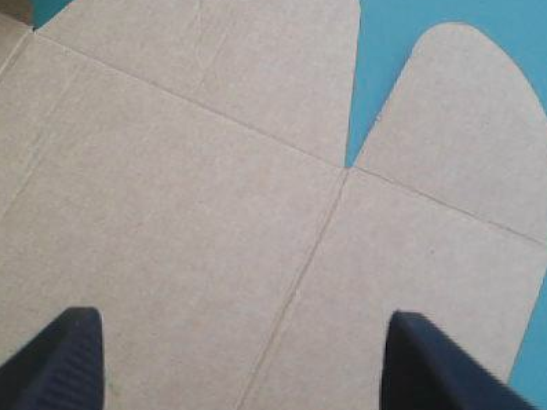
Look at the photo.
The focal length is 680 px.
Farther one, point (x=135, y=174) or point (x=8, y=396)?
Point (x=135, y=174).
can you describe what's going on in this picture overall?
a flattened piece of plain brown cardboard with crease lines and a rounded flap lies on a blue surface. two dark, blurry gripper fingers poke in from the bottom corners, and nothing is held between them.
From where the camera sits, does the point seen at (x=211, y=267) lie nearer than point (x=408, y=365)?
No.
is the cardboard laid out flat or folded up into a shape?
laid out flat
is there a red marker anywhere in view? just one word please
no
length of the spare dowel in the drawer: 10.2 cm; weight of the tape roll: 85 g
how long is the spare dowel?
10.2 cm
